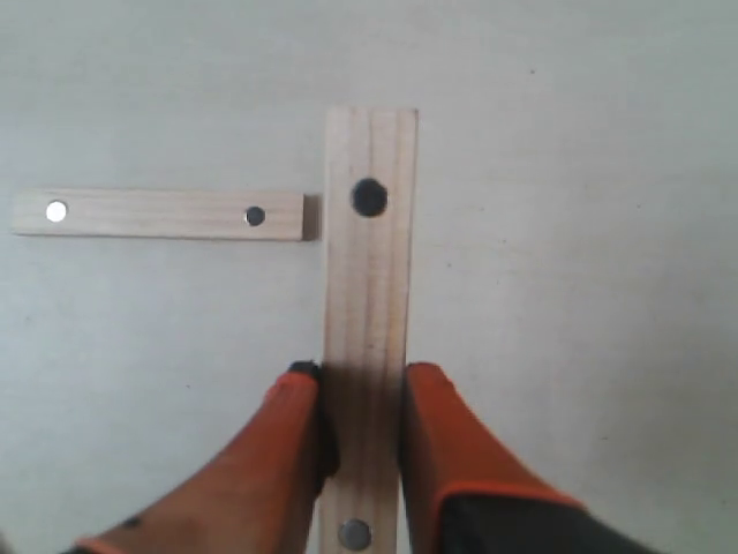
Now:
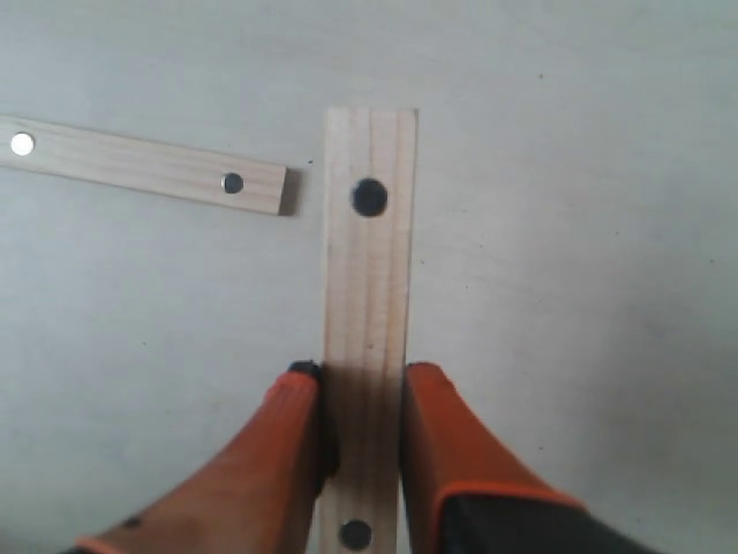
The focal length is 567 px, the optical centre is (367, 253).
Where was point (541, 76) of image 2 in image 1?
[530, 75]
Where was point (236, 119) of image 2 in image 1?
[251, 159]
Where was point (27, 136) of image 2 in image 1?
[60, 204]
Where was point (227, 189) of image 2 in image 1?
[250, 223]
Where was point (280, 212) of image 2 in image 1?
[303, 238]
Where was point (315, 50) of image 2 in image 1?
[315, 85]
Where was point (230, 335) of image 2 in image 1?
[268, 365]
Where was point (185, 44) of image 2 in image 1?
[196, 99]
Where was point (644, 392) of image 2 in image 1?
[693, 365]
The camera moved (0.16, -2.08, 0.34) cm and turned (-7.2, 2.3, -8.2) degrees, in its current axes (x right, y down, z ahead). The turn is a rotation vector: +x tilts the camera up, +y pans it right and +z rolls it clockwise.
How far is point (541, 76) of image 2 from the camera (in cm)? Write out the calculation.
In image 1: (530, 75)
Lens distortion: small
With the camera's turn undone = (530, 75) rotated by (7.2, -2.3, 8.2) degrees = (542, 21)
Disparity in y = 21 - 76 = -55 px
Pixels from centre = 21 - 253 = -232 px
Depth = (focal length * move down - pixels from centre * move ahead) / disparity = (567 * (-2.08) - (-232) * 0.34) / (-55) = (-1179.36 - (-78.88)) / (-55) = -1100.48 / (-55) = 20.0 cm
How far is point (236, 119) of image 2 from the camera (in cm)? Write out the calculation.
In image 1: (251, 159)
Lens distortion: small
With the camera's turn undone = (251, 159) rotated by (7.2, -2.3, 8.2) degrees = (244, 65)
Disparity in y = 65 - 119 = -54 px
Pixels from centre = 65 - 253 = -188 px
Depth = (focal length * move down - pixels from centre * move ahead) / disparity = (567 * (-2.08) - (-188) * 0.34) / (-54) = (-1179.36 - (-63.92)) / (-54) = -1115.44 / (-54) = 20.7 cm
